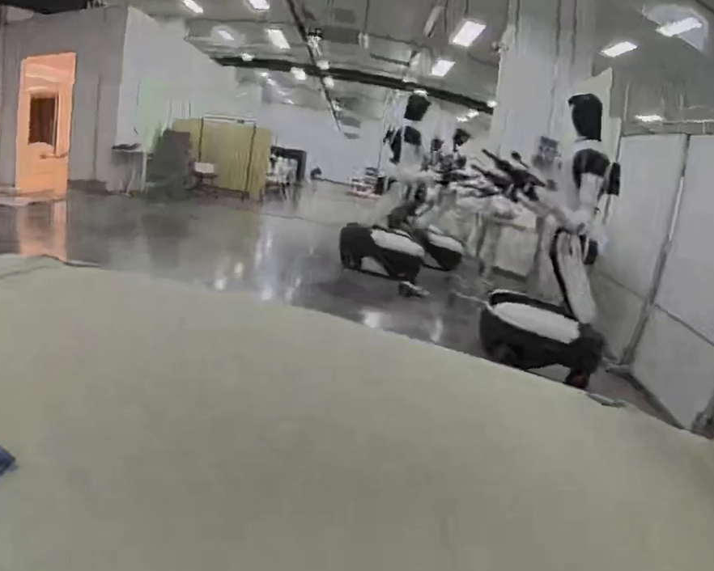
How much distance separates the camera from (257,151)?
24.042 ft

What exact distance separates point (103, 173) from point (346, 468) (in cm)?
712.7

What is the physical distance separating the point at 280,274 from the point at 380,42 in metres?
6.028

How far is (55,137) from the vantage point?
6035mm

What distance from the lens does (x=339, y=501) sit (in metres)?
0.415

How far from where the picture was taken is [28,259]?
956 millimetres

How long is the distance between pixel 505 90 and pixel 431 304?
3.573 meters

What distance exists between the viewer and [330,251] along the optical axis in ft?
15.246

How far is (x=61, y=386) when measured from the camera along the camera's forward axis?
463 millimetres

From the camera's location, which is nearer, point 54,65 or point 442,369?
point 442,369

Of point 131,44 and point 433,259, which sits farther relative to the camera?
point 131,44

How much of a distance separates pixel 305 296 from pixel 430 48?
643.2 cm

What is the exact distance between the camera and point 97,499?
1.028 feet

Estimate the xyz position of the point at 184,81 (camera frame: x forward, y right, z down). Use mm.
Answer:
(7151, -2623, -3632)

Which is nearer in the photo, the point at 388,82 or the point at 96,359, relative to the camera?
the point at 96,359

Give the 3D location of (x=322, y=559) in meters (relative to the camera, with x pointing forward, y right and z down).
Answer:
(0.333, -0.017, 0.222)

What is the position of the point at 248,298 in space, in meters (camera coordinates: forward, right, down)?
(0.983, -0.234, 0.025)

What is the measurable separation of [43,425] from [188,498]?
19.0cm

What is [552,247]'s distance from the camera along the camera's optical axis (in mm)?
2506

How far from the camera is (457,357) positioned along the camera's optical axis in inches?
38.07

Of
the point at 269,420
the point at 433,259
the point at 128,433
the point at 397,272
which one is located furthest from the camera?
the point at 433,259

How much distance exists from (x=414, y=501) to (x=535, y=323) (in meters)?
2.162

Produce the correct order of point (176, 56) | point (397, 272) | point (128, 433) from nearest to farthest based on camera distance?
1. point (128, 433)
2. point (397, 272)
3. point (176, 56)
